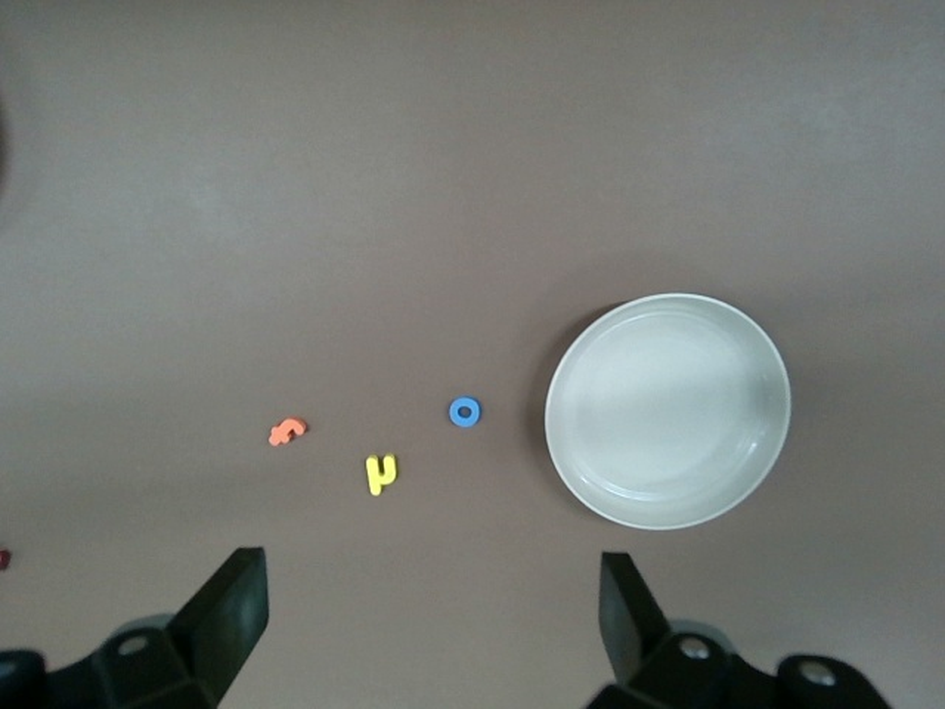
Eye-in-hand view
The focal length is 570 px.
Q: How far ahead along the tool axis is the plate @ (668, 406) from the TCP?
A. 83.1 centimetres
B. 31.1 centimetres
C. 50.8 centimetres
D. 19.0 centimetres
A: B
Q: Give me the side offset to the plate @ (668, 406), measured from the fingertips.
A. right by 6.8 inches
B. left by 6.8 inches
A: A
